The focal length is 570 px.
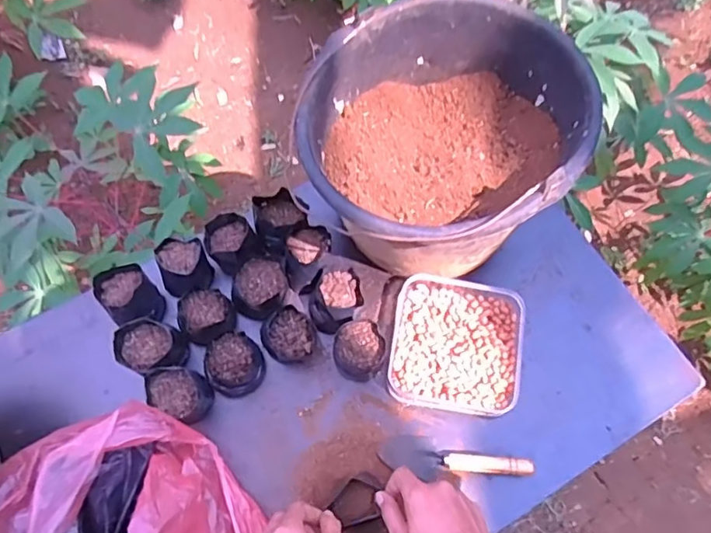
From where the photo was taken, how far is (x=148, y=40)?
6.079 ft

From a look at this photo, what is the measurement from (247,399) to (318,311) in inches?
5.42

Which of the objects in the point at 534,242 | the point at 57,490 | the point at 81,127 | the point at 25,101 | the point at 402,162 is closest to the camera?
the point at 57,490

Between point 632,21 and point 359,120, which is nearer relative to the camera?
point 359,120

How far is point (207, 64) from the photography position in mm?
1811

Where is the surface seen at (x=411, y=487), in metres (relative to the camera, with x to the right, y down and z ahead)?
(0.054, 0.212, 0.542)

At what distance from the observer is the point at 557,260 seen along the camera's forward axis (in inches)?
29.44

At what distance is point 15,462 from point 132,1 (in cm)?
170.7

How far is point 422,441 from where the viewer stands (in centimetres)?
66.5

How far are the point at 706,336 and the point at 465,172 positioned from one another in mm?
1080

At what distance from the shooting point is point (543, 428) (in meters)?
0.67

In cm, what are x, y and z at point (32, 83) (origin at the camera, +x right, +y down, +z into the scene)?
(-82.6, -46.8, 145.0)

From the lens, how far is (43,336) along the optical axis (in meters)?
0.71

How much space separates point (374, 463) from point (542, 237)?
0.36 metres

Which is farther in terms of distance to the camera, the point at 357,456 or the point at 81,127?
the point at 81,127

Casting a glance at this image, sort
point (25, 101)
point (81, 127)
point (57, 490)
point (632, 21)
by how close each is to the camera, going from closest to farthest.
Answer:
1. point (57, 490)
2. point (632, 21)
3. point (81, 127)
4. point (25, 101)

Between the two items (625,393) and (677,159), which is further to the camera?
(677,159)

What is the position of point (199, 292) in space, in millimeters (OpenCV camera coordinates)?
(-187, 31, 680)

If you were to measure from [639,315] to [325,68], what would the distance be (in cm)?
49.4

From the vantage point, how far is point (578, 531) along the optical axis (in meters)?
1.33

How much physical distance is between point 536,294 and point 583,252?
0.09 metres

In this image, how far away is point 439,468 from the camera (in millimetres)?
647

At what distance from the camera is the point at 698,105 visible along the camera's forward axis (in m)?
1.22
